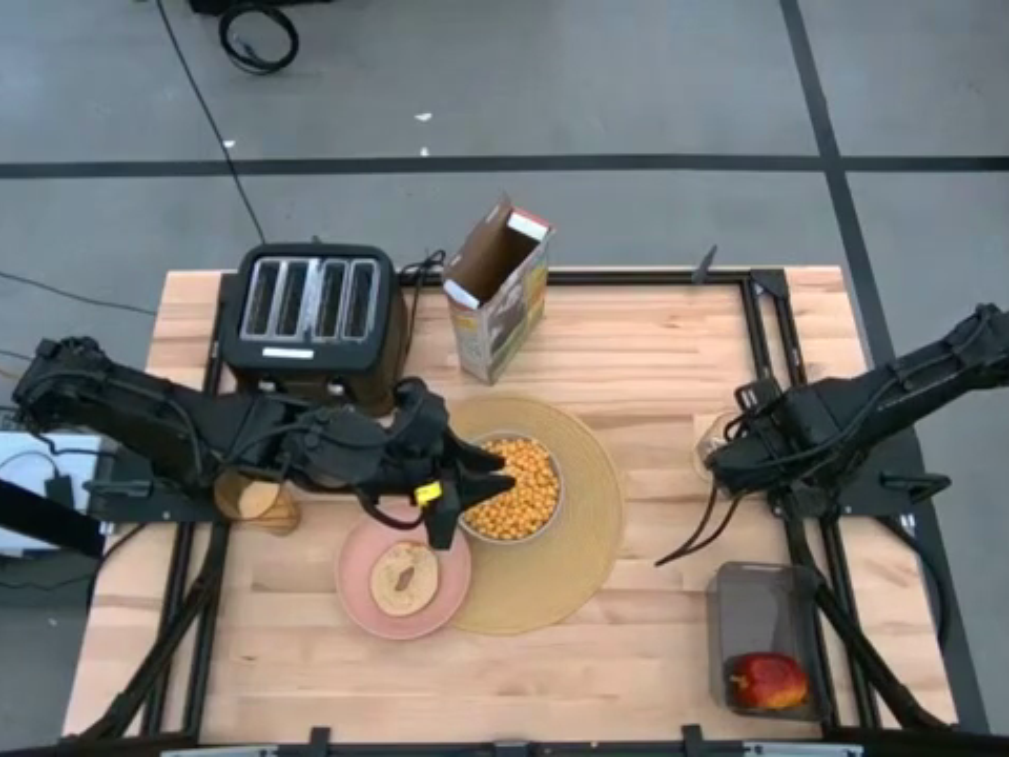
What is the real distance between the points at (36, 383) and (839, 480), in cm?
96.1
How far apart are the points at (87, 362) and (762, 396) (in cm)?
76.8
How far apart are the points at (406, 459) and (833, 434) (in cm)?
42.5
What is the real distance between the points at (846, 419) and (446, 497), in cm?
41.2
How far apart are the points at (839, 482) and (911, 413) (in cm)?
14.2
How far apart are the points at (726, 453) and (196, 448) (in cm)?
67.7
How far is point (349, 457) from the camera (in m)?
0.551
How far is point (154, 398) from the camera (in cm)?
62.2
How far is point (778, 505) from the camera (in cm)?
84.5
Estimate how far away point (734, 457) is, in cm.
74.5
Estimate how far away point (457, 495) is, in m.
0.589
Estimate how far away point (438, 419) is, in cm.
61.9
